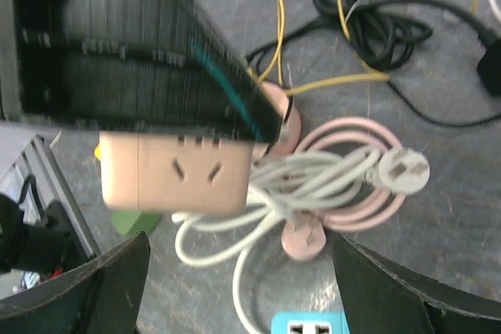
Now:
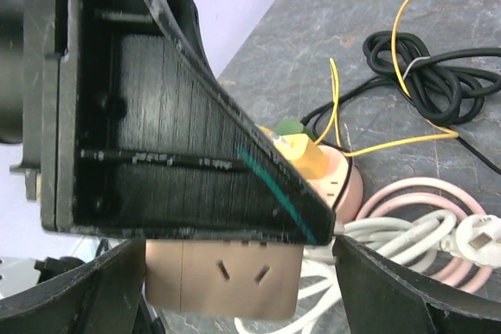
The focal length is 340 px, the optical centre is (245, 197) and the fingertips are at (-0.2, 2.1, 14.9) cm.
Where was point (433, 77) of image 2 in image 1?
[373, 21]
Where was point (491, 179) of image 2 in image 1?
[412, 121]
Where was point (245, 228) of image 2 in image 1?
[199, 124]
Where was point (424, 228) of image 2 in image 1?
[352, 160]
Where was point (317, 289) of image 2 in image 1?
[255, 216]
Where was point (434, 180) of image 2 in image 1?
[365, 119]
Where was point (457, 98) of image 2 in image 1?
[391, 42]
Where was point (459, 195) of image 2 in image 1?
[384, 134]
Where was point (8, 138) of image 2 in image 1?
out of view
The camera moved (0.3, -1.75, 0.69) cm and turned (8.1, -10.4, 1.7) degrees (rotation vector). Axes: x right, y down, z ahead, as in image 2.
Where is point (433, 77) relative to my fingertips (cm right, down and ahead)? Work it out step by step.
Same point in image 1: (373, 21)
Lens distortion: small, but the shift is too small to rely on once the turn is undone
Depth: about 29.9 cm
Right of the camera: about 16.9 cm
Down from the camera: about -10.7 cm
From the fingertips = (right, down, depth) - fingertips = (16.9, -10.7, 29.9) - (-0.2, 2.1, 14.9) = (17.1, -12.8, 15.0) cm
Between the fingers? no
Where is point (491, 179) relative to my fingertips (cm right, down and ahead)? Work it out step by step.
Same point in image 1: (412, 121)
Lens distortion: small
Without the rotation = (412, 121) rotated by (-8.1, 10.4, -1.7) degrees = (490, 158)
Disparity in y = 158 - 179 = -21 px
Pixels from centre = 158 - 197 = -39 px
Depth = (focal length * move down - pixels from centre * move ahead) / disparity = (340 * (-1.75) - (-39) * 0.69) / (-21) = (-595 - (-26.91)) / (-21) = -568.09 / (-21) = 27.1 cm
Right of the camera: about 20.0 cm
Down from the camera: about -1.4 cm
From the fingertips = (right, down, depth) - fingertips = (20.0, -1.4, 27.1) - (-0.2, 2.1, 14.9) = (20.2, -3.5, 12.2) cm
Between the fingers? no
